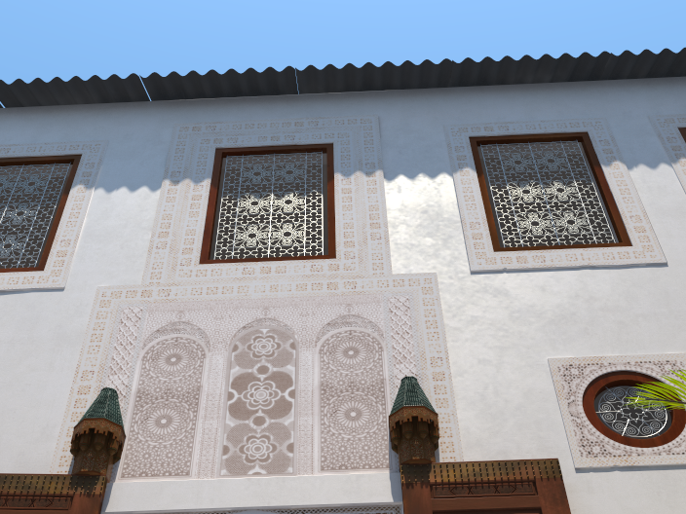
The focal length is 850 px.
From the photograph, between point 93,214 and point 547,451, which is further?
point 93,214

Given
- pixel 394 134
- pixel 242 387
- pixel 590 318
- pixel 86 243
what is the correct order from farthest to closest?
pixel 394 134, pixel 86 243, pixel 590 318, pixel 242 387

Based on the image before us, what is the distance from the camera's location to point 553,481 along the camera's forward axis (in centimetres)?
297

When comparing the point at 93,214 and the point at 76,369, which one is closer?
the point at 76,369

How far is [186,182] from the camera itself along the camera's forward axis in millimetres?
4539

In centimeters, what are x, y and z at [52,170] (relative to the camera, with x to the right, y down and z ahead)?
(-158, -46, 472)

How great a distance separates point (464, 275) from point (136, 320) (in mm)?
1489

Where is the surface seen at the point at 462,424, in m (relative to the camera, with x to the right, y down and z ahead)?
(0.46, 0.65, 3.26)

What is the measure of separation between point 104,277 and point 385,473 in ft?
5.63

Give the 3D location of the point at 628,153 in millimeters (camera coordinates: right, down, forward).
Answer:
(1506, -540, 4605)

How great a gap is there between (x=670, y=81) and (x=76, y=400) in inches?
150

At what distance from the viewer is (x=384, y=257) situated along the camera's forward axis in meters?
4.03

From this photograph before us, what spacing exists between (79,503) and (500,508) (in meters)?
1.49

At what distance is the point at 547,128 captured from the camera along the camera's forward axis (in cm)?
480

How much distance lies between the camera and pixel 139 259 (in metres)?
4.09

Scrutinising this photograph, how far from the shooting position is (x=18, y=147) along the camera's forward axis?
4858 mm

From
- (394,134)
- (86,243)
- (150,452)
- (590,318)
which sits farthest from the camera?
(394,134)

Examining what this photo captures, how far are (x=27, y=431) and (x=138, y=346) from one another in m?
0.58

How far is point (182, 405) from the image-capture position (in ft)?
11.1

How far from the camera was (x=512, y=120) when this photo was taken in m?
4.89

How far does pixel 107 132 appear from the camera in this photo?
4.95m

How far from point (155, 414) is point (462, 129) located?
242 centimetres
